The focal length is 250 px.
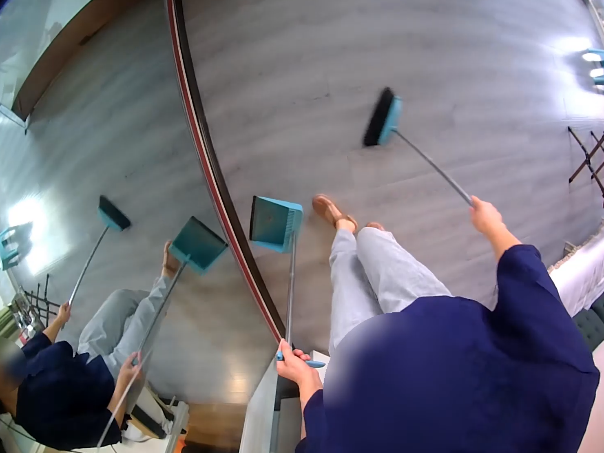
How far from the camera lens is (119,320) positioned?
2.801ft

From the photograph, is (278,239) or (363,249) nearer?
(363,249)

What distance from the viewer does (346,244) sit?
0.958 meters

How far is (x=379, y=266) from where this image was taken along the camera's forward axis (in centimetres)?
62.0

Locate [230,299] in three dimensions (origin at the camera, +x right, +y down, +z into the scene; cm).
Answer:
(-44.9, 45.2, 147.4)

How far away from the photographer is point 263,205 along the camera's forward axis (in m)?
1.086

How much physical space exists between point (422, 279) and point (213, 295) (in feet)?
4.101

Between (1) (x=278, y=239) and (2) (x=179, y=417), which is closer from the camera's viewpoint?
(1) (x=278, y=239)

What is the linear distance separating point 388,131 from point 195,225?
1002 millimetres

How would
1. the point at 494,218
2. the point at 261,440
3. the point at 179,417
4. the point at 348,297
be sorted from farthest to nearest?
the point at 179,417, the point at 261,440, the point at 348,297, the point at 494,218

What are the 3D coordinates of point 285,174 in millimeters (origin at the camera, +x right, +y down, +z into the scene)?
(-81, -247, 1179)

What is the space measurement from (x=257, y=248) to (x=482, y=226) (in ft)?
3.297

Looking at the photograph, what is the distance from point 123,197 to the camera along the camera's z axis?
1192mm

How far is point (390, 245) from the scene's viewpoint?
650 millimetres

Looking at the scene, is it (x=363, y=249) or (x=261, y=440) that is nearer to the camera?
(x=363, y=249)

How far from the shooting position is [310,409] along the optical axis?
0.271 meters

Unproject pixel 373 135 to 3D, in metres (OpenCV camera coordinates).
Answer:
(0.322, -0.417, 1.060)

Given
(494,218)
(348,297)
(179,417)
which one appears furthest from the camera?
(179,417)

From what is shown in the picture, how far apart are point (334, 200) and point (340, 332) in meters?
0.712

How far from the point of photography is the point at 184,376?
166.7 cm

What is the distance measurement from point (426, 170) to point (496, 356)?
43.63 inches

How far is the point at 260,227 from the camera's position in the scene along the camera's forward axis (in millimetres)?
1128

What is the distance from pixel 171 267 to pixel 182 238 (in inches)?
8.57
